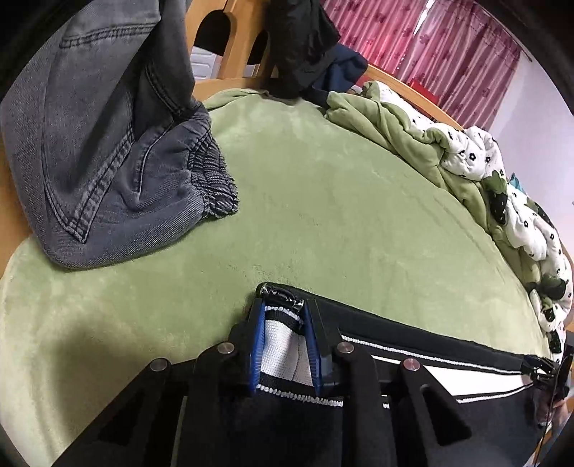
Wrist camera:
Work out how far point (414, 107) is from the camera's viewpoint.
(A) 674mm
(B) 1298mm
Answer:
(A) 674mm
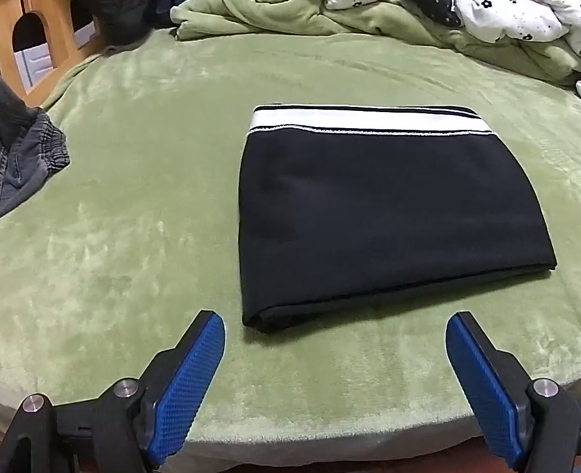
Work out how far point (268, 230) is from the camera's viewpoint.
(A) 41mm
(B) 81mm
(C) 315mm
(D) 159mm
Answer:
(C) 315mm
